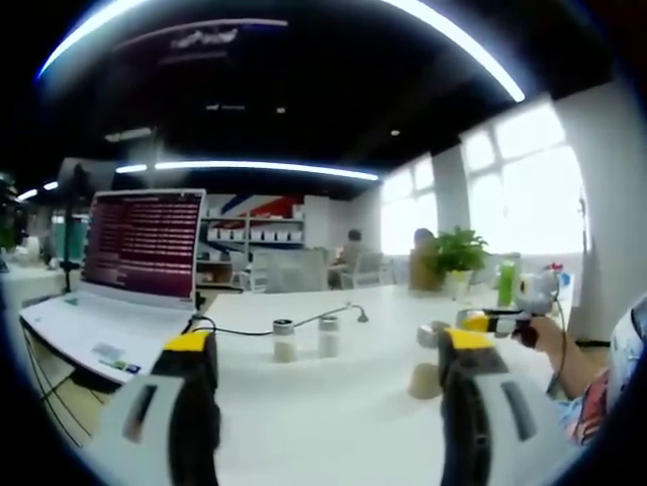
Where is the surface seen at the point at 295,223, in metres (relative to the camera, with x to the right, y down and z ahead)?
(-0.846, -0.433, 5.303)

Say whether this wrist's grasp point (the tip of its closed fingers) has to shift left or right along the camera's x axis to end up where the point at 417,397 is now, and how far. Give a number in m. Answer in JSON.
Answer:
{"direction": "right", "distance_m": 0.142}

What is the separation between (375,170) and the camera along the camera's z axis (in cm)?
436.5

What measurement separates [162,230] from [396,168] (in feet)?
14.28

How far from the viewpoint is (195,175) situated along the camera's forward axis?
163.88 inches

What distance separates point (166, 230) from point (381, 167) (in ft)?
14.79

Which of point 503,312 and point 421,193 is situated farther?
point 421,193

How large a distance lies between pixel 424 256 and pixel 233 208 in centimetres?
494.3

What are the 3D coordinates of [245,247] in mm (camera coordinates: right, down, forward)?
(-2042, 175, 4858)

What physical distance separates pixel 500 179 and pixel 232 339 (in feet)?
9.78

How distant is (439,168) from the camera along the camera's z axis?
2916 millimetres

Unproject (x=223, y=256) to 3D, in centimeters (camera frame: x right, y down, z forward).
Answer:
(-256.9, 39.8, 470.1)

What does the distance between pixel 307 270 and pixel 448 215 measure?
2.35 metres

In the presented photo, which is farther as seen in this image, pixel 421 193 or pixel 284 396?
pixel 421 193

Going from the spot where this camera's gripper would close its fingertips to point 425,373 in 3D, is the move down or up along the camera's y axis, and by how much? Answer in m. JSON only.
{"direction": "down", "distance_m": 0.148}

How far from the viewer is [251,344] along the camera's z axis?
46.0 cm

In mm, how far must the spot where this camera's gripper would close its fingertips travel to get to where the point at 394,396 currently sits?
267

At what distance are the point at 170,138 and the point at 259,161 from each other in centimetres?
167.1

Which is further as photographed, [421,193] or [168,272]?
[421,193]

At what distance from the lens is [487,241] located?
7.055 ft

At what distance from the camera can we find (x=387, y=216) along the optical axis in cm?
440.0

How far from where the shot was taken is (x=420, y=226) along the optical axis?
11.394ft

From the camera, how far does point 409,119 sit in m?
2.46

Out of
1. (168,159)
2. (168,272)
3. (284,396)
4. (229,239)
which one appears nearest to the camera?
(284,396)

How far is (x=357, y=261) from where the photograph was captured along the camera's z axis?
2.80 m

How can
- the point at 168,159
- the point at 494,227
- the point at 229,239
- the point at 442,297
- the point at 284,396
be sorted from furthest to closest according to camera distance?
the point at 229,239 → the point at 168,159 → the point at 494,227 → the point at 442,297 → the point at 284,396

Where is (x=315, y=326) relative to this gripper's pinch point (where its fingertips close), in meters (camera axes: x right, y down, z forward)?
(-0.039, 0.223, 0.507)
